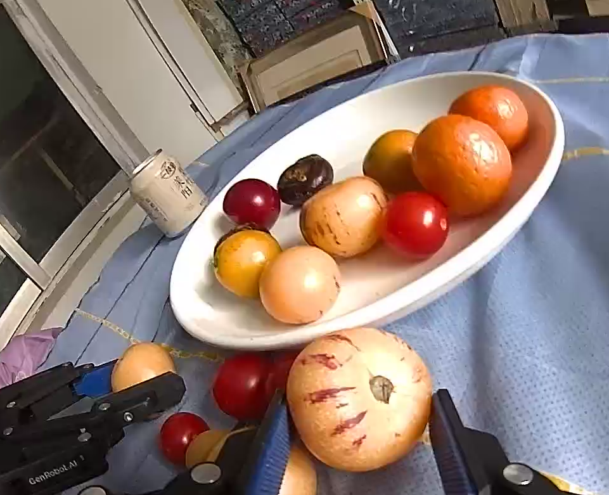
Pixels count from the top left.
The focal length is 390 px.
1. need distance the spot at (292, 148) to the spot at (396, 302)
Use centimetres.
~23.9 cm.
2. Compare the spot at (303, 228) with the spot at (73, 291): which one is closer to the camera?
The spot at (303, 228).
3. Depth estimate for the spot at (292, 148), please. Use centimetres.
~33.7 cm.
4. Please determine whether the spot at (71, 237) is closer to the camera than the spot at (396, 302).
No.
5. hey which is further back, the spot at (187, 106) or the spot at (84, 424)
The spot at (187, 106).
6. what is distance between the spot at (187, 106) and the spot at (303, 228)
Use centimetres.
~150.2 cm.
